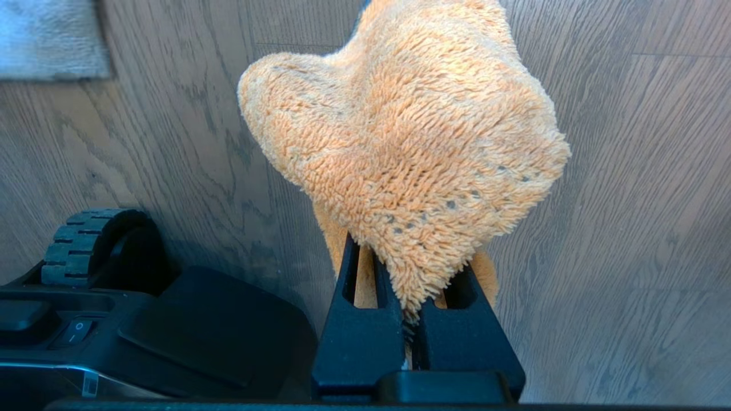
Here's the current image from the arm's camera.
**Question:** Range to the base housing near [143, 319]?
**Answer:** 34.1 centimetres

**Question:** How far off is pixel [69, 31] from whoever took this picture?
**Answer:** 33.4 centimetres

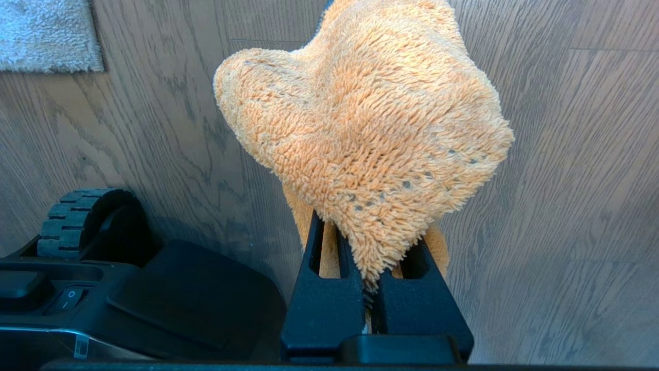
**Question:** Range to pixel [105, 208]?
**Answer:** 40.4 centimetres

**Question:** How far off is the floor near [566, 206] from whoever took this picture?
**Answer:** 34.6 centimetres

